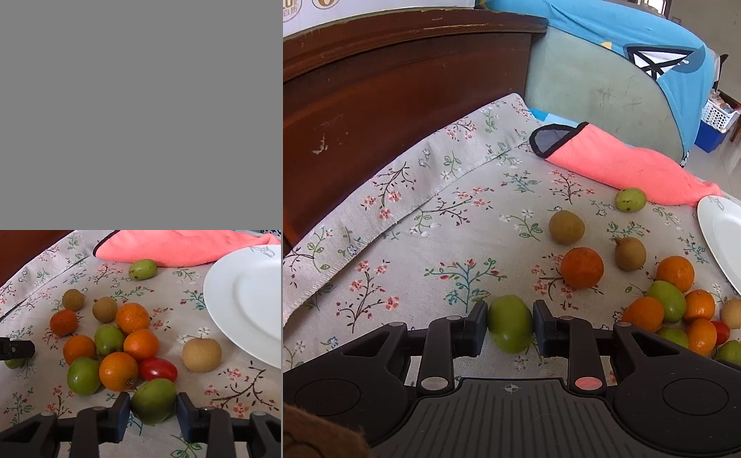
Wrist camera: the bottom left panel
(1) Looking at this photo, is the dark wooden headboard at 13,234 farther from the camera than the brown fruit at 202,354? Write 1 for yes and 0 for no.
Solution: 1
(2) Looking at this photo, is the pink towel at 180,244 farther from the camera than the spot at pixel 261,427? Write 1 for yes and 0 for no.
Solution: 1
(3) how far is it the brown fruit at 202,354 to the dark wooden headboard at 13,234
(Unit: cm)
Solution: 37.6cm.
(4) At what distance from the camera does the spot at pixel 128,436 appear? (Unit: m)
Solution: 0.165m.
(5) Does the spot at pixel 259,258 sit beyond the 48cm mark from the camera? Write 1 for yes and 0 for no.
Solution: 0
